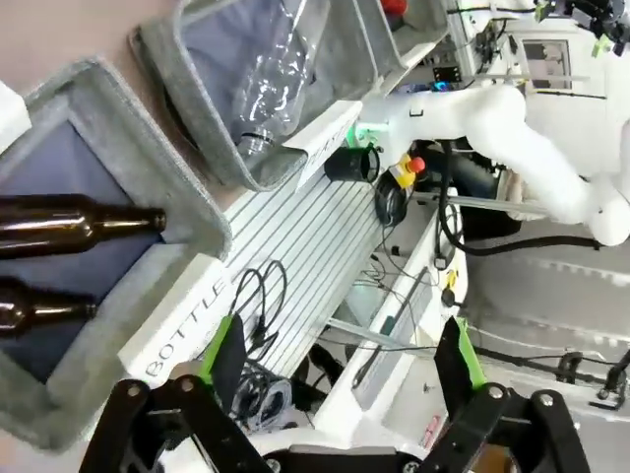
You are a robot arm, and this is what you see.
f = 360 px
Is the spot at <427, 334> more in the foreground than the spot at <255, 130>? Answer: No.
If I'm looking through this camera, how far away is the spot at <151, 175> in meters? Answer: Approximately 0.318m.
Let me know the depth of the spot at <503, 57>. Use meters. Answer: Approximately 1.836m.
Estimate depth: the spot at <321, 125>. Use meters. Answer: Approximately 0.440m.
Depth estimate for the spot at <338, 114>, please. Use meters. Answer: Approximately 0.455m.
